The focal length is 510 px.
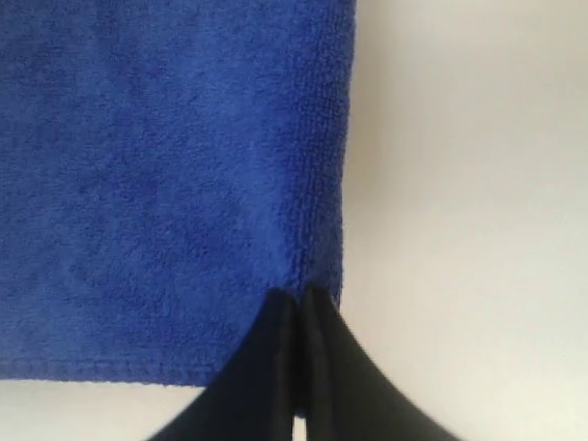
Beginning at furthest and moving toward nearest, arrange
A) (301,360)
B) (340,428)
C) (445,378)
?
(445,378) → (301,360) → (340,428)

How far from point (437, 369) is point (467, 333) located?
1.7cm

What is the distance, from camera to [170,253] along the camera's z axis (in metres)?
0.166

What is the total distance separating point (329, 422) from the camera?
0.225 ft

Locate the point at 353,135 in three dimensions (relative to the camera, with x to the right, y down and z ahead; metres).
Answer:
(0.022, -0.032, 0.187)

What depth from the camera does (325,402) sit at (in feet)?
0.243

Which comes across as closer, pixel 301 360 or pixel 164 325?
pixel 301 360

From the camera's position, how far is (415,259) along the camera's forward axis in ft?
0.631

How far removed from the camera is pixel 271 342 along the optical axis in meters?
0.091

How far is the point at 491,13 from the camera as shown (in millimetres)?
191

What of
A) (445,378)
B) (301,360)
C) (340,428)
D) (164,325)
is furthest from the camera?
(445,378)

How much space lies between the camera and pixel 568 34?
0.196 m

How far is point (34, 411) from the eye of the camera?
0.582 ft

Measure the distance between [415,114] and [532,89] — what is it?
0.155 feet

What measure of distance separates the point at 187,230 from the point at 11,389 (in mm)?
81

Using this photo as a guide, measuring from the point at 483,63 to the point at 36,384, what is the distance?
196 mm

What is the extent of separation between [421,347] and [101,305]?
0.377ft

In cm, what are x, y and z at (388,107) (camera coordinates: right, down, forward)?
(3.5, -4.2, 18.8)

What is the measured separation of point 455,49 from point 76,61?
0.458ft

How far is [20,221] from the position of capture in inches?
6.94

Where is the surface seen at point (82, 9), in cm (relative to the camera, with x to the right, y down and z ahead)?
(-7.6, -7.6, 18.0)

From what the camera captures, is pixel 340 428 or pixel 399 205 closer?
pixel 340 428
